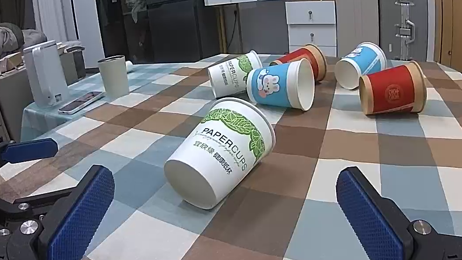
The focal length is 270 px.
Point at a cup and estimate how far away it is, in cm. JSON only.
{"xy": [235, 135], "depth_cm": 22.0}
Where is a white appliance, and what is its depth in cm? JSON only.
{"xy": [45, 71], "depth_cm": 77.5}
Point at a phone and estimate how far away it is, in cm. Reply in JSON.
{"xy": [94, 95], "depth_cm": 85.6}
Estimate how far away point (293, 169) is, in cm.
25.3
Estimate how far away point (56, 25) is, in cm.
279.5
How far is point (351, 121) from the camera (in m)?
0.329
